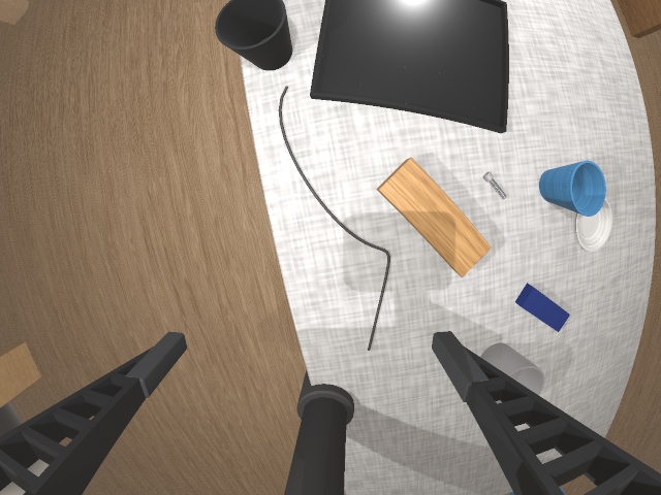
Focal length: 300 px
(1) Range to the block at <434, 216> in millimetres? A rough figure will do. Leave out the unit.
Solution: 327
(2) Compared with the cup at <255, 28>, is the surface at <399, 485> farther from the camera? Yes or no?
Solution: Yes.
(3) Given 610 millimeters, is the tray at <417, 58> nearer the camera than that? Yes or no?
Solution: Yes.
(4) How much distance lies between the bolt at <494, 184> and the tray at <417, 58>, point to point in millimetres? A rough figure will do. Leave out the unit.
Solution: 189
